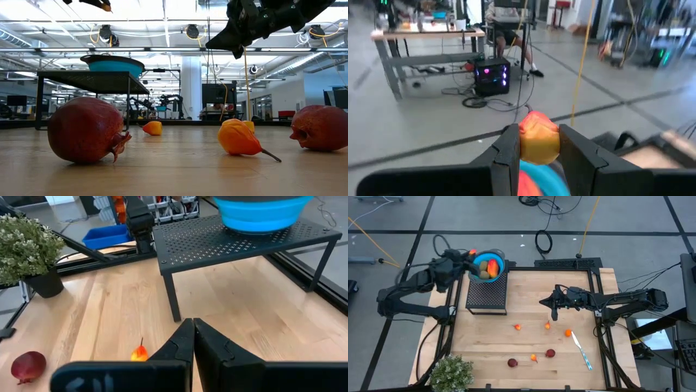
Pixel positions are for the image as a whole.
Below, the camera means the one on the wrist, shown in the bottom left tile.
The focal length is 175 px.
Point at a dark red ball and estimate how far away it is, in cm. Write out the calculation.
Position in the image: (28, 367)
Edges: (22, 354), (35, 379)
Span in pixels = √((35 − 22)² + (379 − 354)²) = 28 px
True span ≈ 5.0 cm
Distance from the camera = focal length × true span / span in pixels = 175 × 5.0 / 28 = 31.2 cm
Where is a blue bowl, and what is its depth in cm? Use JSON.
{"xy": [261, 212], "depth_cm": 28.6}
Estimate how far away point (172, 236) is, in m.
0.384
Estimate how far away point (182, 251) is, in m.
0.329
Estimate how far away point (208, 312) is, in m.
0.384
